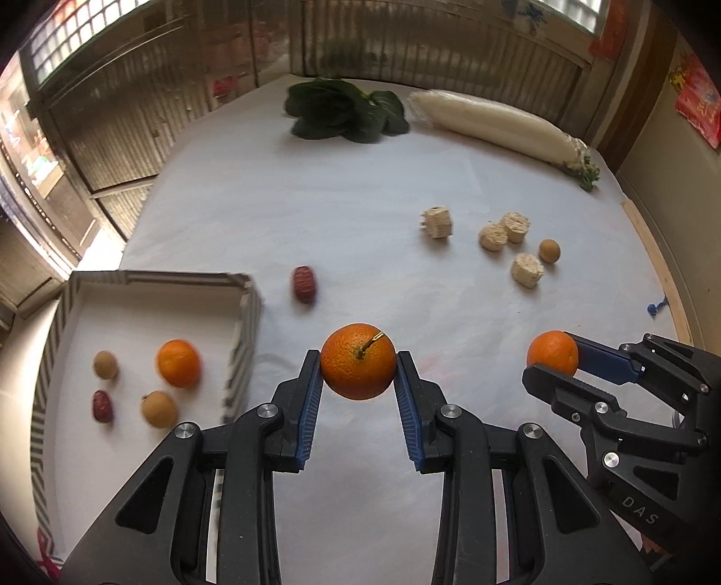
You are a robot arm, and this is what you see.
Which sits closer to the camera, point (361,418) or point (215,443), in this frame?
=> point (215,443)
For point (446,231) and point (235,390), whose distance to the camera is larger?
=> point (446,231)
Calculate the distance from point (446,231) to point (215,443).
=> approximately 226 mm
Report the depth value at point (263,106).
=> approximately 376 mm
Tell me the distance from the viewpoint to point (371,423).
=> approximately 165 mm
